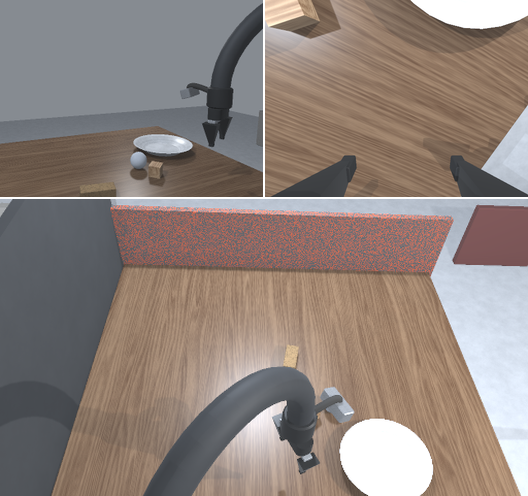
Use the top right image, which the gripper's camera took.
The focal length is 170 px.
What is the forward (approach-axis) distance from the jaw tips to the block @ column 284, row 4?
5.3 cm along the approach axis.
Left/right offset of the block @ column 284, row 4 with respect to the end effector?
That's 9.2 cm to the left.
